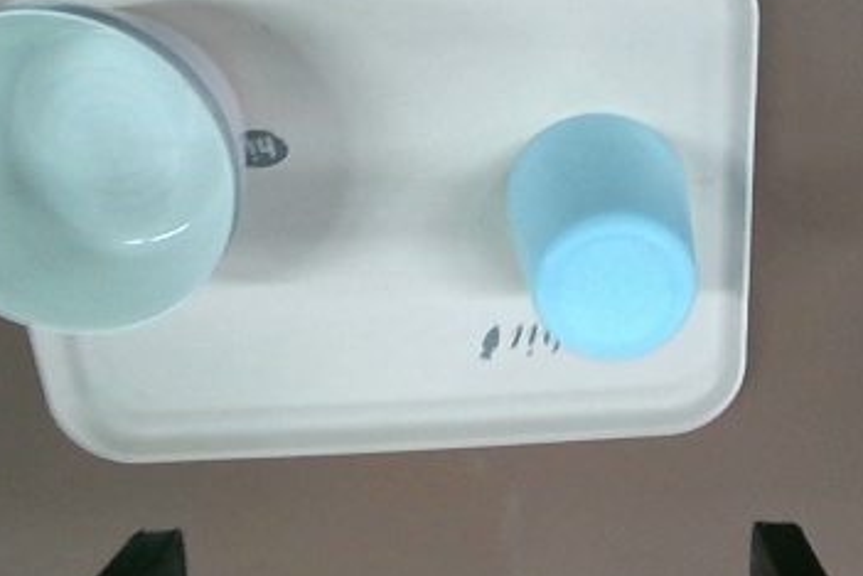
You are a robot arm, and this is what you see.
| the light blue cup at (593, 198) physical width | 6 centimetres |
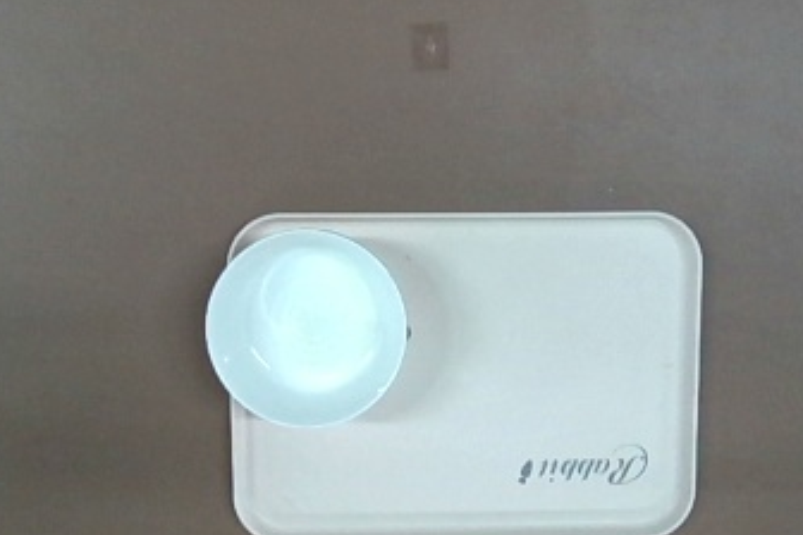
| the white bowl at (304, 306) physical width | 12 centimetres |
